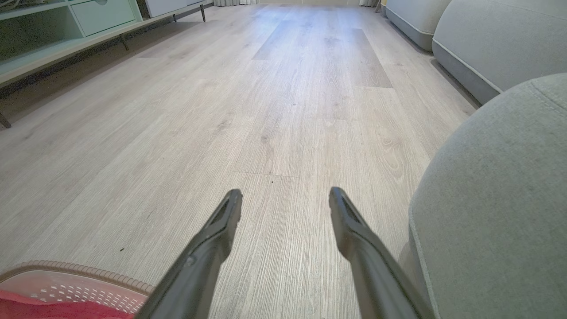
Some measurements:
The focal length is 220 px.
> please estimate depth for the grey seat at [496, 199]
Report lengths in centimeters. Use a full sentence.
The range from the camera to the grey seat at [496, 199] is 19.7 cm.
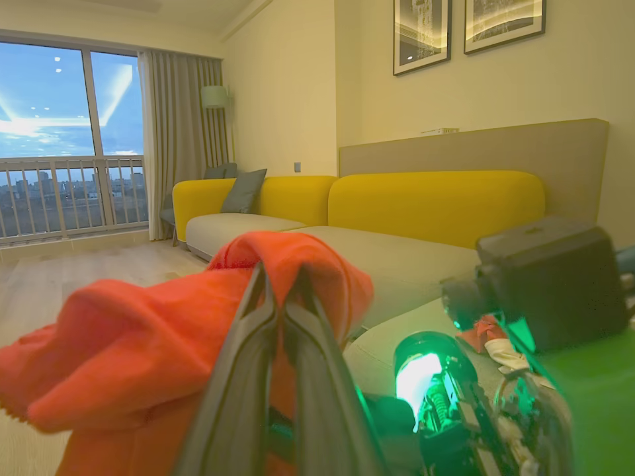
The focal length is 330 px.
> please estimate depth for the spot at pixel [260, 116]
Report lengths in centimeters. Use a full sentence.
The range from the camera to the spot at pixel [260, 116] is 342.8 cm.
